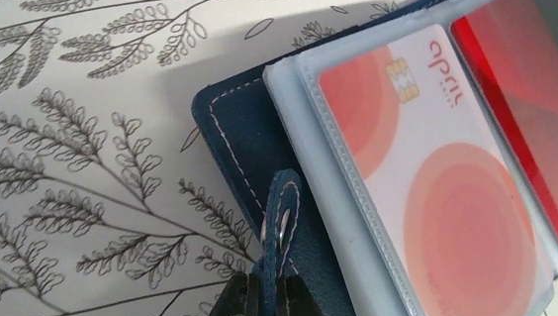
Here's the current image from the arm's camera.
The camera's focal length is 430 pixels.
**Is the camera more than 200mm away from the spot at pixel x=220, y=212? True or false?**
False.

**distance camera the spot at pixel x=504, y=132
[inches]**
5.2in or so.

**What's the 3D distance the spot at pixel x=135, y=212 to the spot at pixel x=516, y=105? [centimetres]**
I'd say 11.8cm.

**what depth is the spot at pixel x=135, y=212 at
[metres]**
It's roughly 0.106m from the lens.

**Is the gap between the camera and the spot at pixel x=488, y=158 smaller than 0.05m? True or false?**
False.

